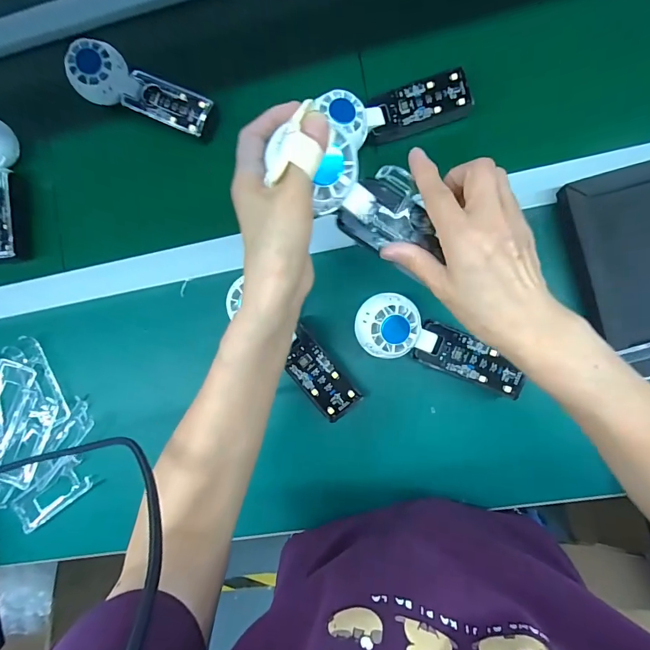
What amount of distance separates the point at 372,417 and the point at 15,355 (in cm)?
43.4

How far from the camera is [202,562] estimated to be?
25.9cm

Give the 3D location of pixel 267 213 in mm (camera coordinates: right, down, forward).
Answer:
(-34, -67, 239)

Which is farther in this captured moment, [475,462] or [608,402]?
[475,462]

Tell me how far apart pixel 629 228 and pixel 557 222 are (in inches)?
2.37

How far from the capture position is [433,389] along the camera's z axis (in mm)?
439

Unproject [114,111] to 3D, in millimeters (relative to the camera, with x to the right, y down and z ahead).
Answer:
(-311, -316, 589)

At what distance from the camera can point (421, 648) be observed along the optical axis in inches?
6.77

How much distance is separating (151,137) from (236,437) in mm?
536

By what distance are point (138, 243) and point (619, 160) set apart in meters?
0.622

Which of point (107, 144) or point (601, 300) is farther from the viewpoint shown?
point (107, 144)

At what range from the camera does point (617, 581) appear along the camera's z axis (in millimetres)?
413

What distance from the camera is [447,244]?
255 mm

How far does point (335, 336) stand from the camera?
0.450 meters

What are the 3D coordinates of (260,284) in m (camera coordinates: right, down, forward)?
(-0.040, -0.025, 0.247)

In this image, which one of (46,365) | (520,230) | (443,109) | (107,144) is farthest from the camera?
(107,144)

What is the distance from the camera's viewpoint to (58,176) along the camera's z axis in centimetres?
50.6

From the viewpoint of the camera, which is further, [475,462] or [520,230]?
[475,462]

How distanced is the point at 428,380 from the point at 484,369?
69mm

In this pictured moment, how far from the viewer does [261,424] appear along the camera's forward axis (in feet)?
0.937

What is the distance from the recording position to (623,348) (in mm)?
370

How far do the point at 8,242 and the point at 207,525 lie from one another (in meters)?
0.435

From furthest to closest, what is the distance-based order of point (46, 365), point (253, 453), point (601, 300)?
point (46, 365), point (601, 300), point (253, 453)
